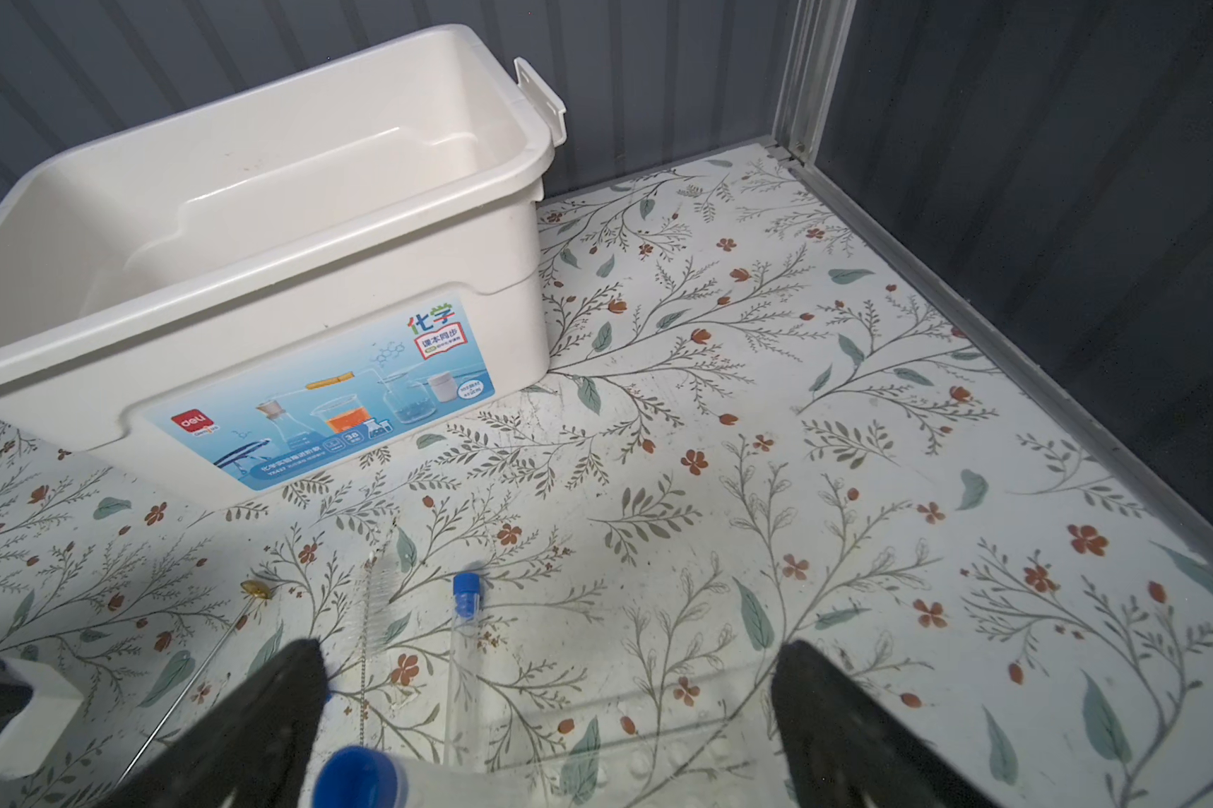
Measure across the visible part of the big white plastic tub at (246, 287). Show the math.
Actual size ≈ 26.1 cm
Edge pixels: (181, 114), (304, 475)
Size in the image = √((304 − 181)² + (475 − 114)²) = 381 px
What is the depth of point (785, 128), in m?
0.539
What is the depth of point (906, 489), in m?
0.277
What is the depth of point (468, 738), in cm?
24.3
